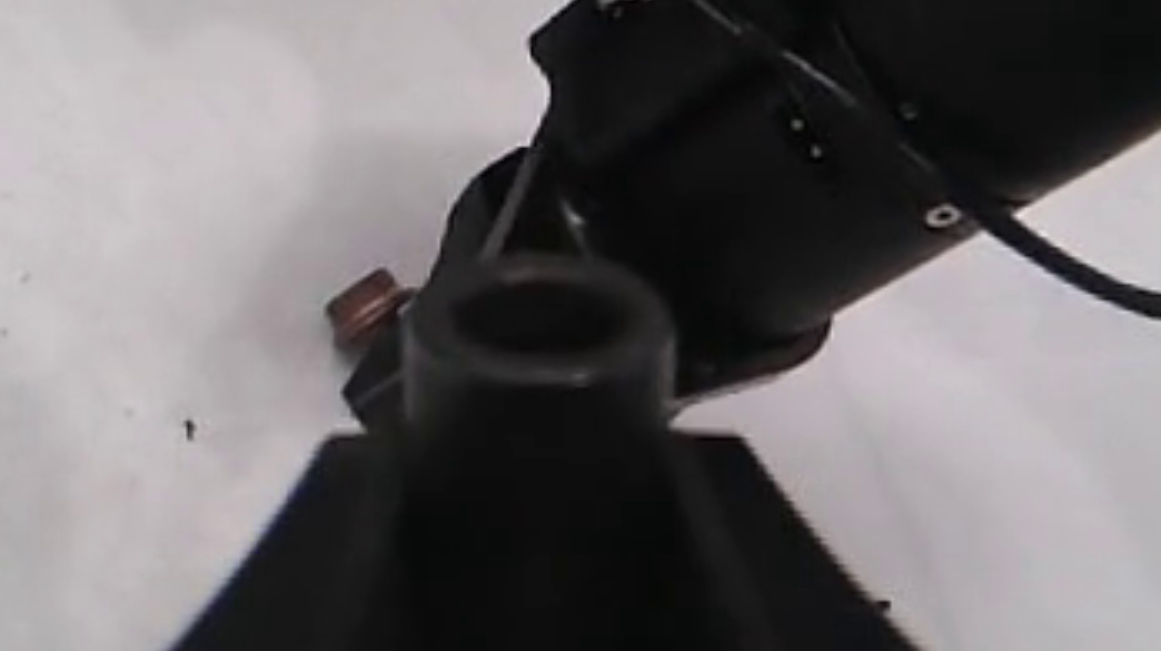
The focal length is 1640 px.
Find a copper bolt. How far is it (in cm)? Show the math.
Position in the image: (361, 312)
Endpoints: (334, 336), (396, 280)
Size in pixels = sqrt((396 - 334)**2 + (336 - 280)**2) = 84 px
True size ~ 1.7 cm
Depth = focal length * true size / size in pixels = 1640 * 1.7 / 84 = 33.2 cm
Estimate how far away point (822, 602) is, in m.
0.090
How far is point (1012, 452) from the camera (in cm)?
44.4
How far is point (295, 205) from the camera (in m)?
0.349
